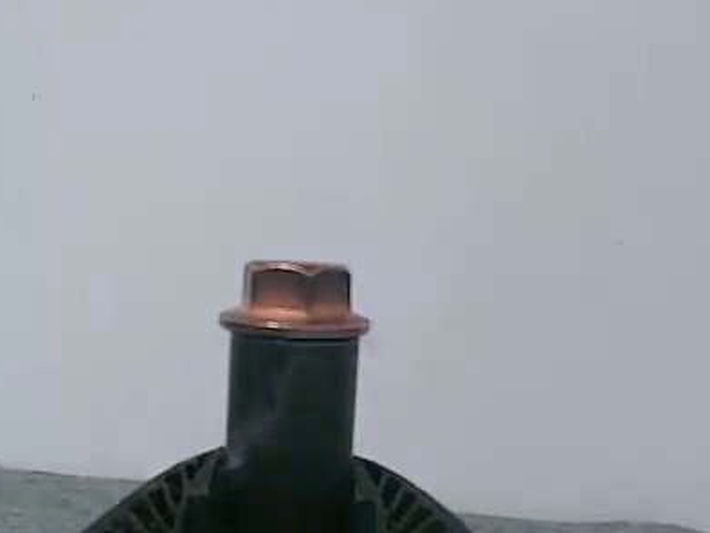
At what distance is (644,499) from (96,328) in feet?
1.100

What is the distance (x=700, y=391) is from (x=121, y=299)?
0.332 m

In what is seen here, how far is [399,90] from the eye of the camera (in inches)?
17.01

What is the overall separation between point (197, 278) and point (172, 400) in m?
0.082

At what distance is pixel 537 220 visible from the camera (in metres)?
0.437

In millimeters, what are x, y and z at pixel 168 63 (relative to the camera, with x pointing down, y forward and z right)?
(-110, 443, -101)

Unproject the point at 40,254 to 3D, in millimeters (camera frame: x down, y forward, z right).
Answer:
(-7, 480, -188)

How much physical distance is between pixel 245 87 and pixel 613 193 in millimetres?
201

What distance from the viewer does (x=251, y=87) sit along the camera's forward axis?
442 mm

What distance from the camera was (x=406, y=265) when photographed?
1.487 ft

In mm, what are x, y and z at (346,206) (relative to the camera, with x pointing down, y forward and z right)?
(-33, 453, -5)

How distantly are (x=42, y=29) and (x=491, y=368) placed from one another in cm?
31.1

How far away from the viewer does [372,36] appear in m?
0.426

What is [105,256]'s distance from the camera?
18.76 inches

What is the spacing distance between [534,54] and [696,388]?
0.656ft

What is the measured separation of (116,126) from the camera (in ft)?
1.498

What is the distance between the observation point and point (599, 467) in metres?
0.469

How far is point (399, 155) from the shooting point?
441 mm
